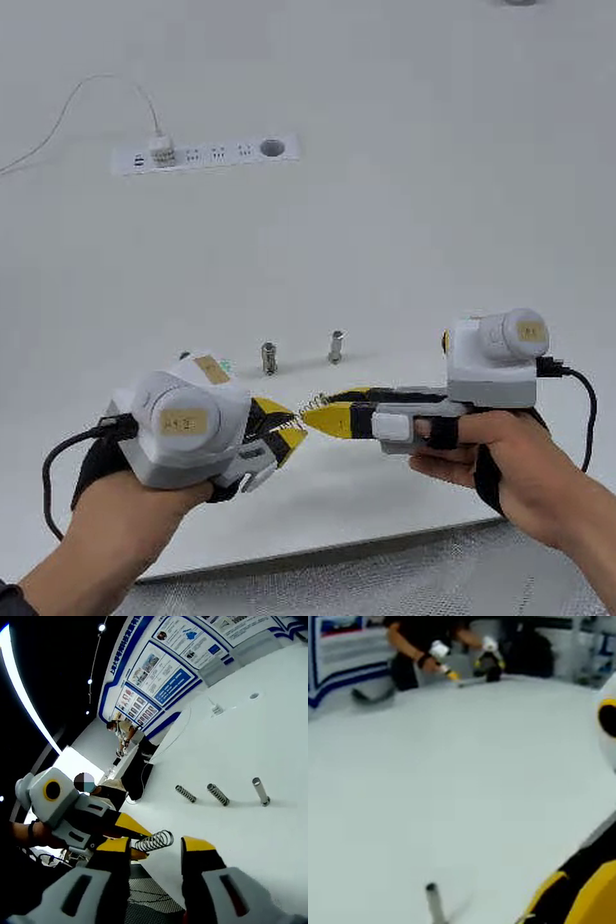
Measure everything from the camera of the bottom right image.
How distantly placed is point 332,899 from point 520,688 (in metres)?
1.278

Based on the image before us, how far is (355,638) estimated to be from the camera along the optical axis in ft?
7.181

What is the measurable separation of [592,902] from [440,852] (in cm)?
27.7

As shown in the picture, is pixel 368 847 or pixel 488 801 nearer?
pixel 368 847

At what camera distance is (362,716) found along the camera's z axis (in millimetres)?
1007

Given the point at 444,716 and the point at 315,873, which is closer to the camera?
the point at 315,873

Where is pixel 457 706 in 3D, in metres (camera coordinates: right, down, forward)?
(-0.023, -0.218, 1.029)

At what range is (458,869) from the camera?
0.327 m

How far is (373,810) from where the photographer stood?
452 mm

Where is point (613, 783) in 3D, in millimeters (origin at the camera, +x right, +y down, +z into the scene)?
(280, 15, 510)

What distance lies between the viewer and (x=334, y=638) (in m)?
2.037

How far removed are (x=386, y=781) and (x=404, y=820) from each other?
0.134 m

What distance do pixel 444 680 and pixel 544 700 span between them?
2.055 feet

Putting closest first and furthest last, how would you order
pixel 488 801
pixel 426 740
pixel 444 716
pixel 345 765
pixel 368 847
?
pixel 368 847
pixel 488 801
pixel 345 765
pixel 426 740
pixel 444 716

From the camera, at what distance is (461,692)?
1.262m

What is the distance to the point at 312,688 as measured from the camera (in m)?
2.055

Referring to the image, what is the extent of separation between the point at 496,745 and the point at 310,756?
47.0cm

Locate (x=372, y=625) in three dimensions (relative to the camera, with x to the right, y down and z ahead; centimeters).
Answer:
(-79.8, -125.1, 226.0)

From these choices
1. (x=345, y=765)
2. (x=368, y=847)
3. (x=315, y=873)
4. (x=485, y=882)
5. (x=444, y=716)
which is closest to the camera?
(x=485, y=882)

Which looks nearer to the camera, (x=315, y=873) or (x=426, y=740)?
(x=315, y=873)

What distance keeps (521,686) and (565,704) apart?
0.408m

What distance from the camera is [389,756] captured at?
645mm

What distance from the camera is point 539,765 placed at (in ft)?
1.895
